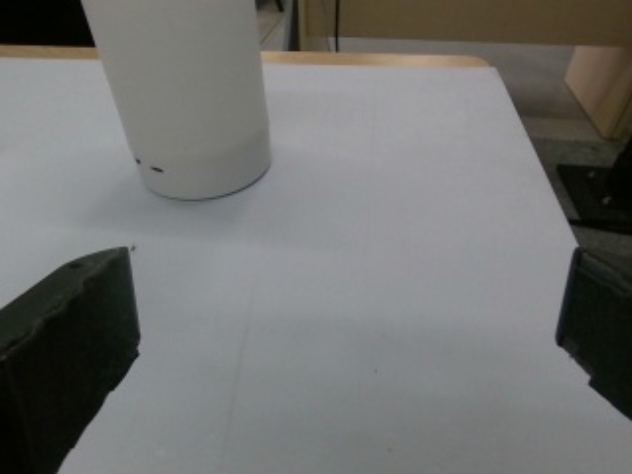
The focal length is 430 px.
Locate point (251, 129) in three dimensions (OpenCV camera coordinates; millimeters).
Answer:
(-36, -61, 242)

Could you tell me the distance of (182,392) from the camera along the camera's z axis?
16.2cm

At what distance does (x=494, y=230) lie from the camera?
0.222 m

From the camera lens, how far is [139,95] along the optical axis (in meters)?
0.213

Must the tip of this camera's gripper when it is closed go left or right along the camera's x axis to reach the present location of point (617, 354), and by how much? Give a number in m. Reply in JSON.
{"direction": "right", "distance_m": 0.043}

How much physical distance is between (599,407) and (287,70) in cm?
34.8

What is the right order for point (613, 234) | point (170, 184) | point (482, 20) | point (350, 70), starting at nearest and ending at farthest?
point (170, 184), point (350, 70), point (613, 234), point (482, 20)

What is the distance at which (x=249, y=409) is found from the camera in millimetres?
156

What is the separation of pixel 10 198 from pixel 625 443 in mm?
323

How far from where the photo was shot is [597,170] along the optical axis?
1.425 m

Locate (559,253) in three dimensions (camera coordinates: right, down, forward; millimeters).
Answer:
(118, 8, 208)

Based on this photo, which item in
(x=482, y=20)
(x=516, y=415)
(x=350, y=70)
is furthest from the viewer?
(x=482, y=20)

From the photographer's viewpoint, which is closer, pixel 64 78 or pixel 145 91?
pixel 145 91

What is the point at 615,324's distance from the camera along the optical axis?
0.072 metres

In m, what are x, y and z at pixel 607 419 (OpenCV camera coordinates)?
(0.101, 0.063, 0.148)

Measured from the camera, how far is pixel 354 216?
0.235 m

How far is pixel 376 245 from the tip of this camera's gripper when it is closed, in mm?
107

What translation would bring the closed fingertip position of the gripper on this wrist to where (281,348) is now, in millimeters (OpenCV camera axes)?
(-22, 39, 62)

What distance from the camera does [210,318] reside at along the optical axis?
0.613 ft

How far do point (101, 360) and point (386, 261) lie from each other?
0.501ft

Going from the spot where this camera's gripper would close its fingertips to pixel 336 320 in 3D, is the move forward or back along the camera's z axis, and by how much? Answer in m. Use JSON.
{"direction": "forward", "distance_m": 0.071}

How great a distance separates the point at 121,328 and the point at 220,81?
0.164m

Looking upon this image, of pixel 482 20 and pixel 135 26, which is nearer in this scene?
pixel 135 26

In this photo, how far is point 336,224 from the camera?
231 mm

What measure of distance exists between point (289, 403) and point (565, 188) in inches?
57.13

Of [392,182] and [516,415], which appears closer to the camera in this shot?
[516,415]

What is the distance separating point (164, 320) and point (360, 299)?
0.283 feet
